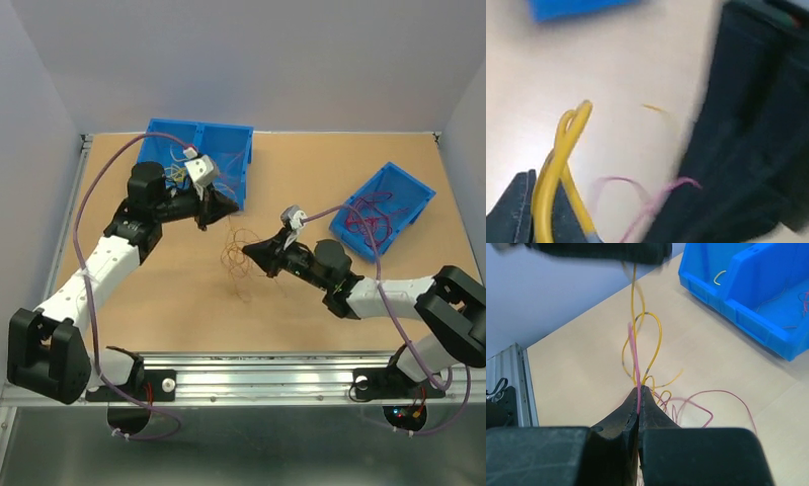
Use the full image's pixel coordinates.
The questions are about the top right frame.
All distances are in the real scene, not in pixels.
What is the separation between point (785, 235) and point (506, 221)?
0.37 metres

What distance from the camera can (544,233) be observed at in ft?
0.30

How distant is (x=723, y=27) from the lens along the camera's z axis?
20.0 cm

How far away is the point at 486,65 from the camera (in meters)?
0.44

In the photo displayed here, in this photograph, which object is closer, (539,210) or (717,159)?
(539,210)

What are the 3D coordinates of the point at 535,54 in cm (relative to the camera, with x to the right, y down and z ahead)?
(-10.8, -6.5, 45.7)

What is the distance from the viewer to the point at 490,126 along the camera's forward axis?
0.41 metres

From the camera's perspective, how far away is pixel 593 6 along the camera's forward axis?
472 millimetres

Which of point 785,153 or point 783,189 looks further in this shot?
point 783,189

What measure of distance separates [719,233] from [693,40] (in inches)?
12.77

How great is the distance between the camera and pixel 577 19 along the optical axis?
492 mm

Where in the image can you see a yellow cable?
(544, 211)

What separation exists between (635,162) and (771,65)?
24.5 cm

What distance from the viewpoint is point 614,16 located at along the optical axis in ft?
1.66

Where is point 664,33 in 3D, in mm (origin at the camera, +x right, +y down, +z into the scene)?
(15, -90, 511)

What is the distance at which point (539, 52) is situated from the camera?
460mm

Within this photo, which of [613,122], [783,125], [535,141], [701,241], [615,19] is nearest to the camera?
[783,125]

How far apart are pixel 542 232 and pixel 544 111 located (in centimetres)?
34.6
